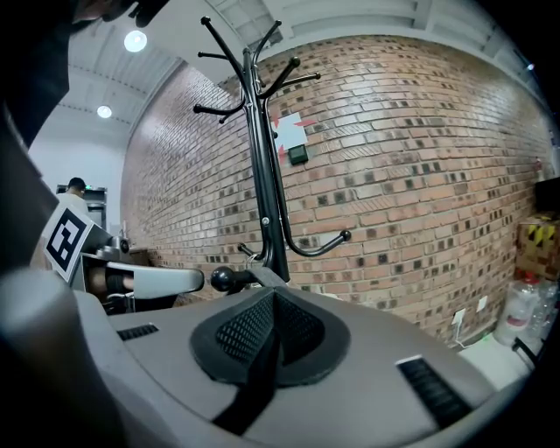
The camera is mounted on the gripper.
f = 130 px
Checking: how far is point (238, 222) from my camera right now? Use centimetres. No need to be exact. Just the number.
75
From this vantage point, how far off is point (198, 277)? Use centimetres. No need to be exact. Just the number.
12
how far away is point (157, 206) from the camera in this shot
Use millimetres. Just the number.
1151
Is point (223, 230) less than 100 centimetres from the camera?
Yes.
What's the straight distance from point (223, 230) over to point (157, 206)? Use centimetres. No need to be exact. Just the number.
109
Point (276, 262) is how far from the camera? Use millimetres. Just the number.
219
